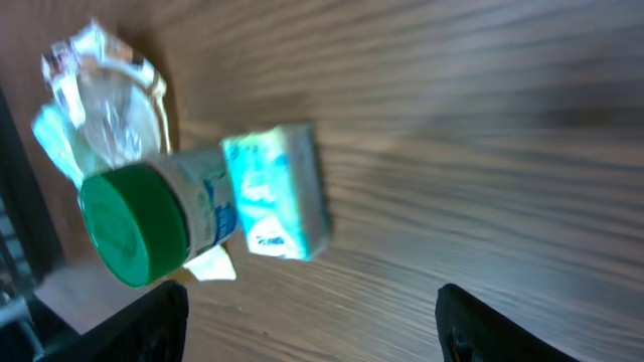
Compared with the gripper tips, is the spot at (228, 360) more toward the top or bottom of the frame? bottom
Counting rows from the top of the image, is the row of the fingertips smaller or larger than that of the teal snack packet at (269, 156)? larger
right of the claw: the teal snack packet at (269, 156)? no
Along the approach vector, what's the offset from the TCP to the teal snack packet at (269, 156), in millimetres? 88
